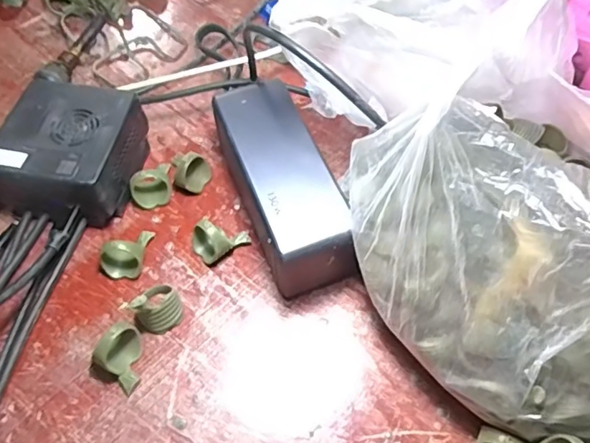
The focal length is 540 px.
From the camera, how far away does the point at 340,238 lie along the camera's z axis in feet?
0.970

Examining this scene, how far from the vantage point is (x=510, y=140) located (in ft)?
0.720

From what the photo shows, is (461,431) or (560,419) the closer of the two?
(560,419)

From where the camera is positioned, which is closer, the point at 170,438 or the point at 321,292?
the point at 170,438

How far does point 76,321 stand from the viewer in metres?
0.330

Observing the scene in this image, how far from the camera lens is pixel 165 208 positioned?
36.9cm

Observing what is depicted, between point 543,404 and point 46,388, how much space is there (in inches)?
10.03

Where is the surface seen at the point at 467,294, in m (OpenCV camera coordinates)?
(0.077, 0.032, 0.243)

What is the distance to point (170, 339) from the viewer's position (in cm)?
32.4

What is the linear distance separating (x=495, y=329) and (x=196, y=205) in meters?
0.211

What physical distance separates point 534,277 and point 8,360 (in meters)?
0.280

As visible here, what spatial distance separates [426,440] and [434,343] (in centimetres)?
6.0

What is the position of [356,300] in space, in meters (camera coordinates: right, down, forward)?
(0.038, 0.046, 0.331)

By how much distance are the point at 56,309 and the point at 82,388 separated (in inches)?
2.09

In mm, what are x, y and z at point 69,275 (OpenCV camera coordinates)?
(-138, 32, 346)

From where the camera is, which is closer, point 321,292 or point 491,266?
point 491,266

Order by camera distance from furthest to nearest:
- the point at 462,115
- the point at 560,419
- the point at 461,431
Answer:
1. the point at 461,431
2. the point at 560,419
3. the point at 462,115

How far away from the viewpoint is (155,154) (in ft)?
1.297

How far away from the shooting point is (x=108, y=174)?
13.22 inches

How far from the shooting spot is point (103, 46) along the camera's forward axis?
454 mm

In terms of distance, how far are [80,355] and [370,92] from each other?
9.14 inches

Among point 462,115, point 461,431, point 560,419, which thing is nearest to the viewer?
point 462,115

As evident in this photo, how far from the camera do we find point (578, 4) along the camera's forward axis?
0.389 m
